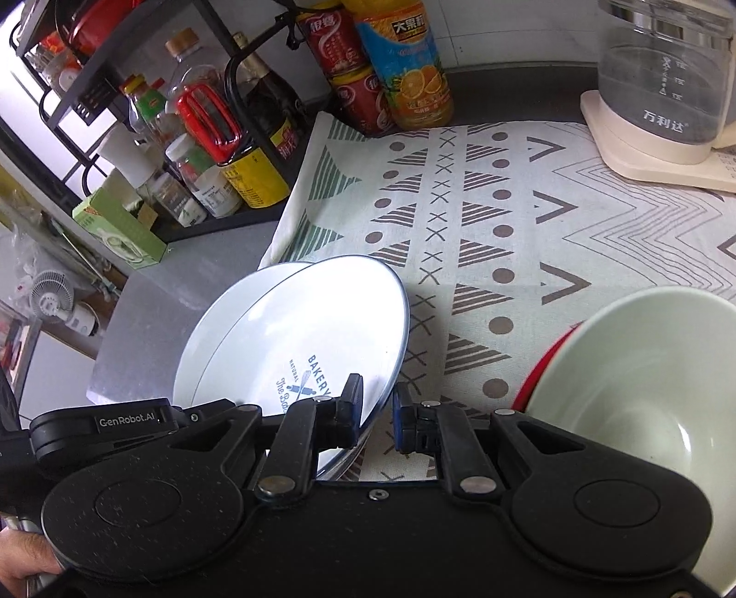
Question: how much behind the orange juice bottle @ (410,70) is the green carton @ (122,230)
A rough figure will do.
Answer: roughly 10 cm

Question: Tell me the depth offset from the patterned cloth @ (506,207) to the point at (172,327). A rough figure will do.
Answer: roughly 10 cm

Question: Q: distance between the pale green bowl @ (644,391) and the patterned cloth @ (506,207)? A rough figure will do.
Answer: roughly 20 cm

